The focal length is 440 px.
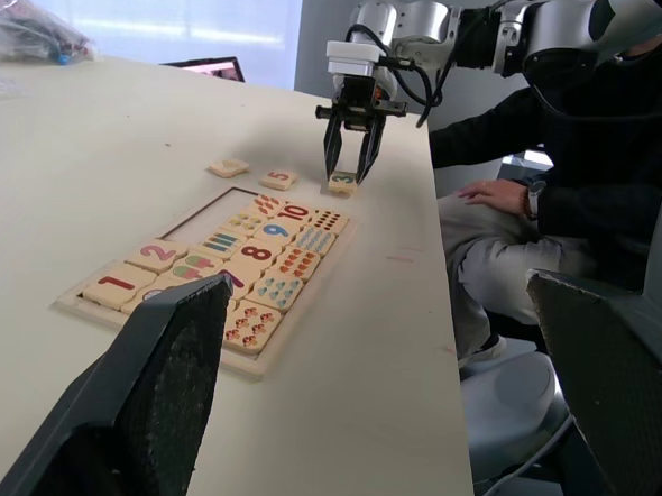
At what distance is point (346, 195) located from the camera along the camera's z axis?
0.439 m

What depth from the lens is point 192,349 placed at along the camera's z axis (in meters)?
0.079

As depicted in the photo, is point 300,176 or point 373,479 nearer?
point 373,479

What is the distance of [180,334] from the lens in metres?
0.073

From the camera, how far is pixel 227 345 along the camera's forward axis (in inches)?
9.47

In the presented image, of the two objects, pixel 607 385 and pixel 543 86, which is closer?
pixel 607 385

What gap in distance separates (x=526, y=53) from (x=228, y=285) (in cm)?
41.4

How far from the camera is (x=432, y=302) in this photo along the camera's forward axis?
30.8cm

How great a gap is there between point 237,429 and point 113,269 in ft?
0.452

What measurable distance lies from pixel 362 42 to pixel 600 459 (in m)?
0.422

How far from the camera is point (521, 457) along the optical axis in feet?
1.334

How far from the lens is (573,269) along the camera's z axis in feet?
2.792

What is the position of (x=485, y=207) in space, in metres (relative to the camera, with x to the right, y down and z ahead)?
(0.324, -0.086, 0.919)

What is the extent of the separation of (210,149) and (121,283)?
251mm

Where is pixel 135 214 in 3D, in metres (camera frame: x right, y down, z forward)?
(-0.150, -0.025, 0.340)

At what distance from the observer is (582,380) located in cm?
8.0

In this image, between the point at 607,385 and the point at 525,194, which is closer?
the point at 607,385
